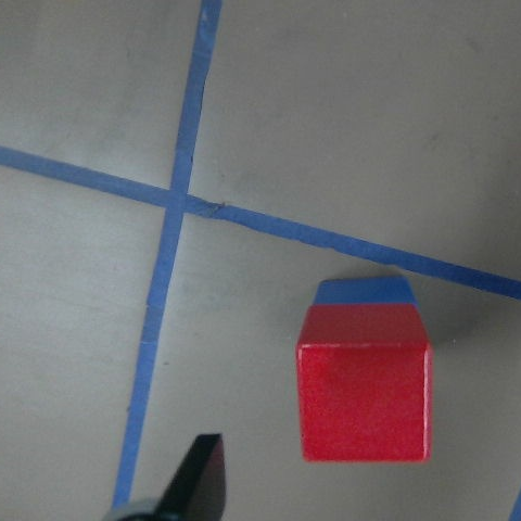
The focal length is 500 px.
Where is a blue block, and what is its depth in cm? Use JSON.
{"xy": [381, 290], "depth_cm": 25.0}
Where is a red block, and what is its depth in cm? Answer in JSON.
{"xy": [364, 353], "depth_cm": 18.4}
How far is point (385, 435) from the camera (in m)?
0.187
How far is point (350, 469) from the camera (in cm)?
30.3
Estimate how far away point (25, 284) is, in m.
0.286
